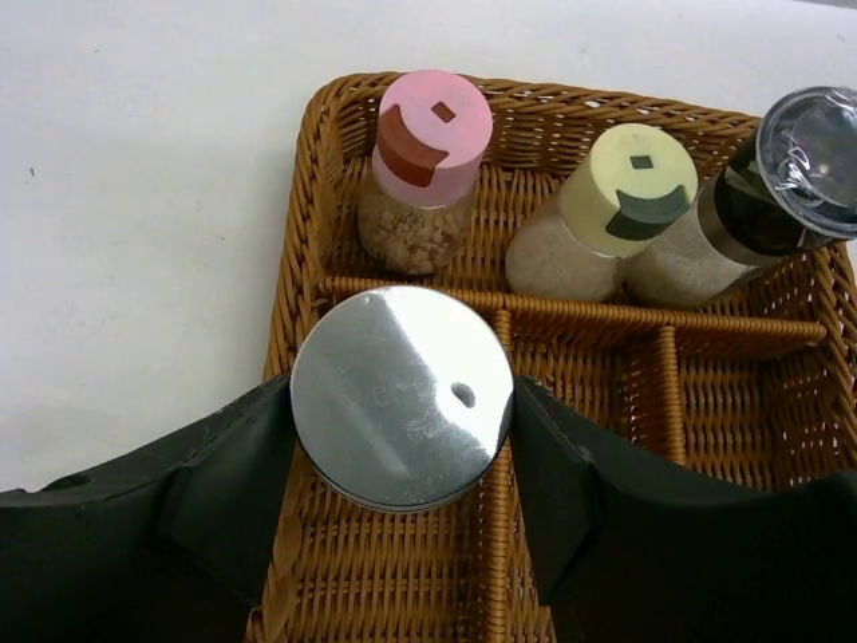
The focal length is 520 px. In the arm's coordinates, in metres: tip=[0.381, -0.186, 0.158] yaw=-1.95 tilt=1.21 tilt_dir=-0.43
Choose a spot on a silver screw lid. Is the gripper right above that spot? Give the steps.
Silver screw lid: pixel (403, 374)
Spot straight below the gripper: (402, 387)
Gap right in the picture ≈ -0.001 m
Gap up in the picture ≈ 0.000 m
Picture right, in the arm's axes = (cos(yaw), sin(yaw)) = (cos(-1.95), sin(-1.95)) = (-0.370, -0.929)
Picture up, in the arm's axes = (-sin(yaw), cos(yaw)) = (0.929, -0.370)
Move = gap right × picture right + gap up × picture up = -0.001 × (-0.370, -0.929) + 0.000 × (0.929, -0.370) = (0.000, 0.001) m
Target = tip + move = (0.381, -0.186) + (0.000, 0.001) = (0.381, -0.185) m
Length of the move = √(0.000² + 0.001²) = 0.001 m
Lined up (within 0.02 m)? 0.001 < 0.02, so yes
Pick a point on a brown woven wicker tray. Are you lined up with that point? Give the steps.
Brown woven wicker tray: pixel (733, 389)
Spot straight below the gripper: (402, 387)
Gap right in the picture ≈ 0.210 m
Gap up in the picture ≈ 0.031 m
Picture right, in the arm's axes = (cos(yaw), sin(yaw)) = (cos(-1.95), sin(-1.95)) = (-0.370, -0.929)
Picture up, in the arm's axes = (-sin(yaw), cos(yaw)) = (0.929, -0.370)
Move = gap right × picture right + gap up × picture up = 0.210 × (-0.370, -0.929) + 0.031 × (0.929, -0.370) = (-0.049, -0.207) m
Target = tip + move = (0.381, -0.186) + (-0.049, -0.207) = (0.332, -0.393) m
Length of the move = √((-0.049)² + (-0.207)²) = 0.213 m
Lined up (within 0.02 m)? 0.213 ≥ 0.02, so no
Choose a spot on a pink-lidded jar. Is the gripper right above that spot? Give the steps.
Pink-lidded jar: pixel (418, 190)
Spot straight below the gripper: (402, 387)
Gap right in the picture ≈ 0.011 m
Gap up in the picture ≈ 0.094 m
Picture right, in the arm's axes = (cos(yaw), sin(yaw)) = (cos(-1.95), sin(-1.95)) = (-0.370, -0.929)
Picture up, in the arm's axes = (-sin(yaw), cos(yaw)) = (0.929, -0.370)
Move = gap right × picture right + gap up × picture up = 0.011 × (-0.370, -0.929) + 0.094 × (0.929, -0.370) = (0.083, -0.045) m
Target = tip + move = (0.381, -0.186) + (0.083, -0.045) = (0.464, -0.231) m
Length of the move = √(0.083² + (-0.045)²) = 0.094 m
Lined up (within 0.02 m)? 0.094 ≥ 0.02, so no
